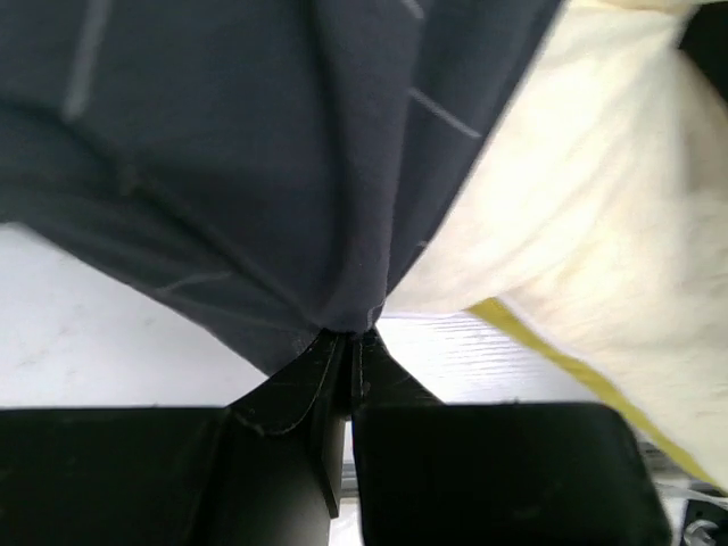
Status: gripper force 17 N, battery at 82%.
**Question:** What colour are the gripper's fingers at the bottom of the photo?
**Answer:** The gripper's fingers are black.

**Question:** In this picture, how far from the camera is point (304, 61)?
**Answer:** 161 millimetres

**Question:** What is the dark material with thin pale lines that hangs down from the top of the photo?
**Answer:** A piece of fabric

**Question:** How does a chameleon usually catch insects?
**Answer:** A chameleon shoots out its long, sticky tongue to catch insects.

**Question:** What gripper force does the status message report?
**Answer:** 17 N

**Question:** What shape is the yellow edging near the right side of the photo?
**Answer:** A long, narrow strip

